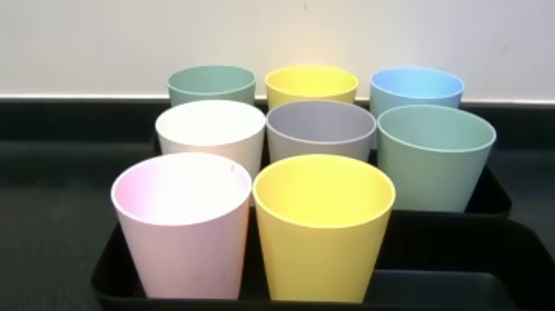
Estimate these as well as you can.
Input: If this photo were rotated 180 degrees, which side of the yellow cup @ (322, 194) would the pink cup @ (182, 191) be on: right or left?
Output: Right
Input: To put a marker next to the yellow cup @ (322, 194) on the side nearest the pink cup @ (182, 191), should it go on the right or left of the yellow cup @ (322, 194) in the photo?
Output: Left
